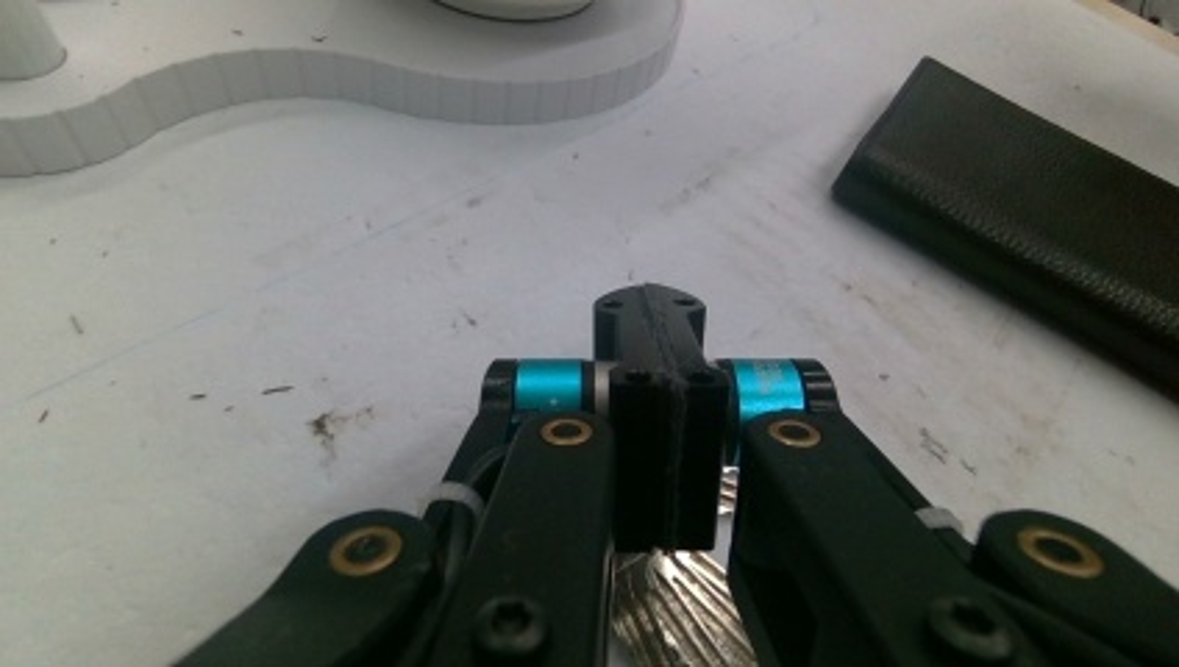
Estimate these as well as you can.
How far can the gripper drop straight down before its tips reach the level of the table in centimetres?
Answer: 3.0cm
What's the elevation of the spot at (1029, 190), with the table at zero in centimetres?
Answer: 1.9cm
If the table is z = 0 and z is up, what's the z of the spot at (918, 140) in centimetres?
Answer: 2.0cm
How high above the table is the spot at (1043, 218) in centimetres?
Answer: 1.9cm
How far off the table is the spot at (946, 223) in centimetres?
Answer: 1.6cm
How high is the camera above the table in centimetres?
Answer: 12.4cm
